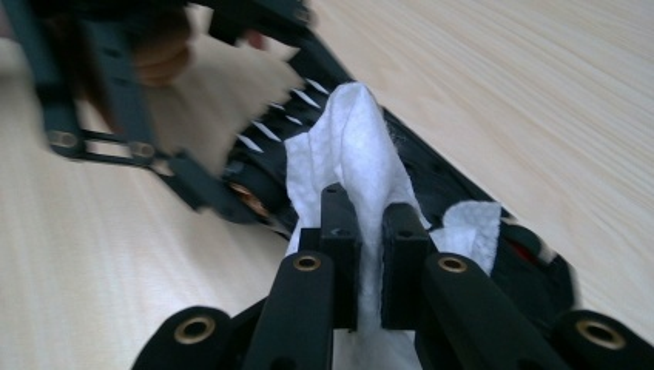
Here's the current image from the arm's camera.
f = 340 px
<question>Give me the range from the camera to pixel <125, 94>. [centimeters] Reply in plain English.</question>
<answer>Pixel <125, 94> lies at roughly 11 centimeters from the camera.</answer>
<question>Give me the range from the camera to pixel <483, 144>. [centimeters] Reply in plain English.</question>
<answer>Pixel <483, 144> lies at roughly 19 centimeters from the camera.</answer>
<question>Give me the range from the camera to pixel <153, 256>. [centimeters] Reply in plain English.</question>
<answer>Pixel <153, 256> lies at roughly 15 centimeters from the camera.</answer>
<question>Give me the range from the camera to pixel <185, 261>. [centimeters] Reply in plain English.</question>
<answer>Pixel <185, 261> lies at roughly 15 centimeters from the camera.</answer>
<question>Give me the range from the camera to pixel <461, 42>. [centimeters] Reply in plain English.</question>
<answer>Pixel <461, 42> lies at roughly 24 centimeters from the camera.</answer>
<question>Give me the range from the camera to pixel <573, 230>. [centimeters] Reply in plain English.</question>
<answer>Pixel <573, 230> lies at roughly 16 centimeters from the camera.</answer>
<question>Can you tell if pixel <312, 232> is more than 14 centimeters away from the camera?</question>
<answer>No</answer>
